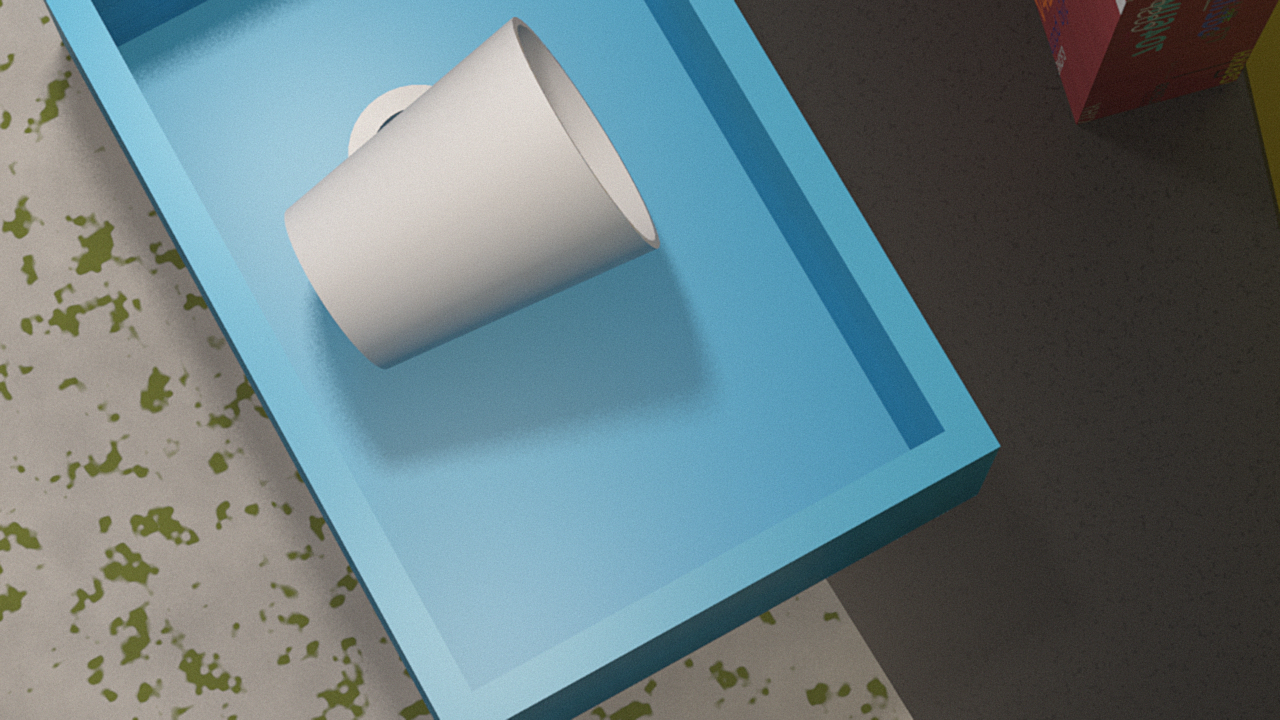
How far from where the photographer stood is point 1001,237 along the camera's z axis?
48.29 inches

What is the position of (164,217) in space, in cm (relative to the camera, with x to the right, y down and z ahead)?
(-15.7, -4.7, 115.5)

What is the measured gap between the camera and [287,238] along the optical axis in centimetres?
122.2

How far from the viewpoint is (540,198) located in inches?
44.17

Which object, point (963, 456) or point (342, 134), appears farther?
point (342, 134)

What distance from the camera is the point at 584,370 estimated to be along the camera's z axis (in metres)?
1.210

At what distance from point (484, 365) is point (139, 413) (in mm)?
120

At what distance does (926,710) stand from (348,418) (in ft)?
0.726

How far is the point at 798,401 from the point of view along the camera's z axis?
47.56 inches

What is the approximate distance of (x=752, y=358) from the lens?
1212 millimetres

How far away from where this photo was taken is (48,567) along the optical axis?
1.196 meters

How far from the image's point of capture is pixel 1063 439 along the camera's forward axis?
3.966 ft

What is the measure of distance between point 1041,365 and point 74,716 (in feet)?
1.156

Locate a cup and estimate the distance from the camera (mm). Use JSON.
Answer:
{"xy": [469, 205], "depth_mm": 1126}

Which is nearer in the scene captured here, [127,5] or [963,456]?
[963,456]

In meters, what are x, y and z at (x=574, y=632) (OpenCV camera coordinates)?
(-0.022, 0.092, 1.188)

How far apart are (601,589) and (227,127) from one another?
0.692ft
